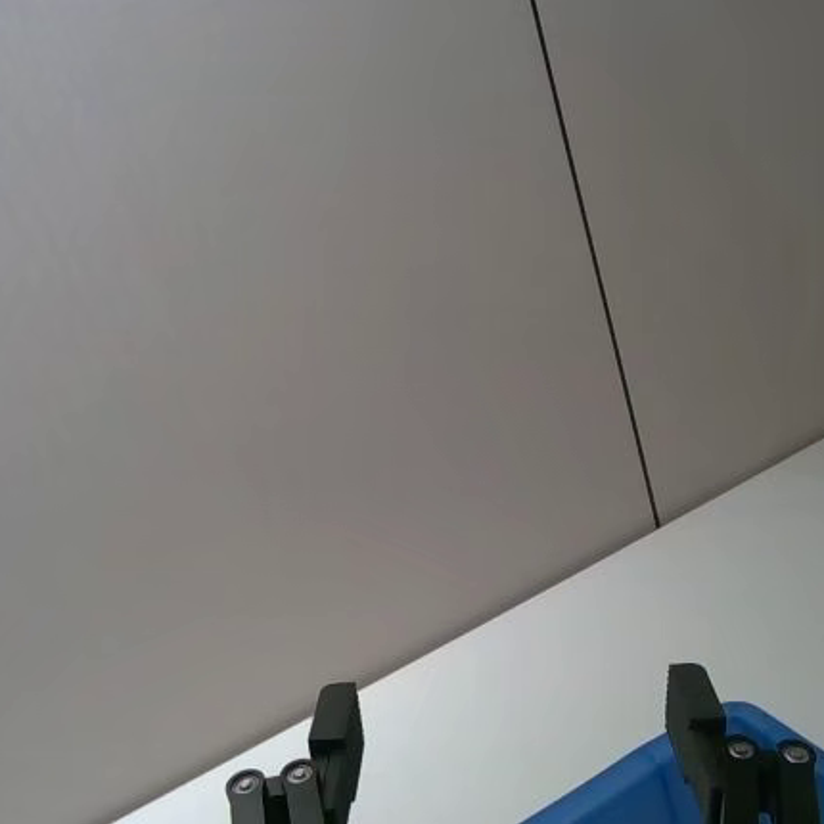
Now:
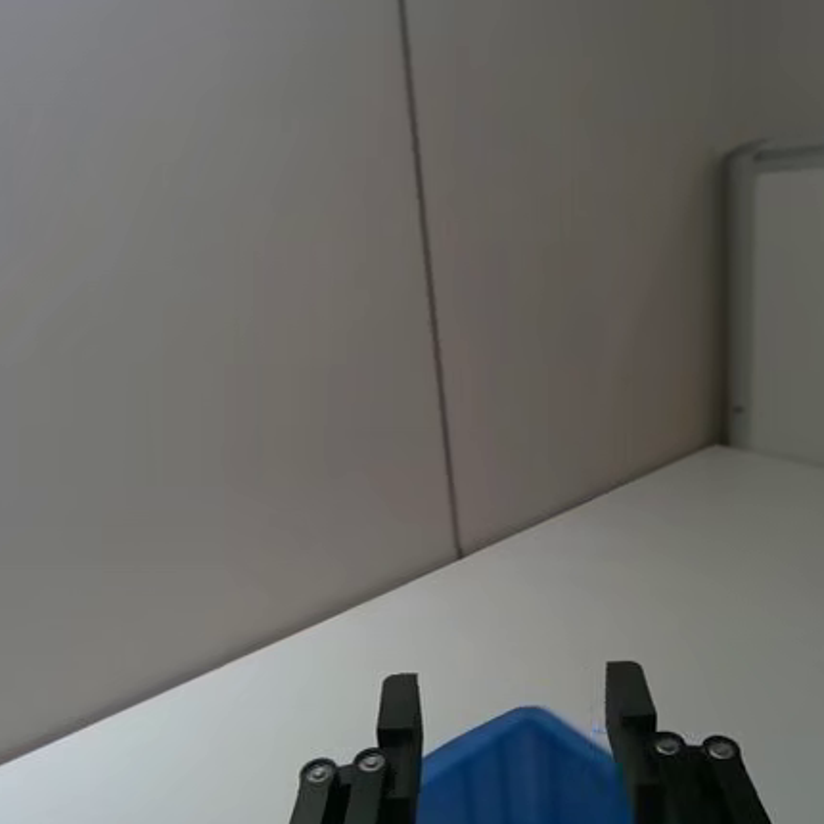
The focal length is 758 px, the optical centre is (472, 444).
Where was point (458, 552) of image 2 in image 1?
[656, 520]
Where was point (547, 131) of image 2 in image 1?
[700, 32]
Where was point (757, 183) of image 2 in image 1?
out of view
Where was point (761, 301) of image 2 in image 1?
out of view
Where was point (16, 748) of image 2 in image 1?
[236, 744]
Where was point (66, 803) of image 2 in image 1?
hidden
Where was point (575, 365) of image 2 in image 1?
[770, 295]
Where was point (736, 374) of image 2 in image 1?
out of view
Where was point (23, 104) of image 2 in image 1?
[148, 132]
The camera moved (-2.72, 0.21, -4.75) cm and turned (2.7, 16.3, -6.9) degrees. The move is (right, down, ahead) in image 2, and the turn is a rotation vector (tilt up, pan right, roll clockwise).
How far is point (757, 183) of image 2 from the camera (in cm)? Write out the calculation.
Same point in image 1: out of view, so can't triangulate
Depth by eye ≈ 86.3 cm
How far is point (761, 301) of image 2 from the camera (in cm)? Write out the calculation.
Same point in image 1: out of view, so can't triangulate
Depth by eye ≈ 89.4 cm
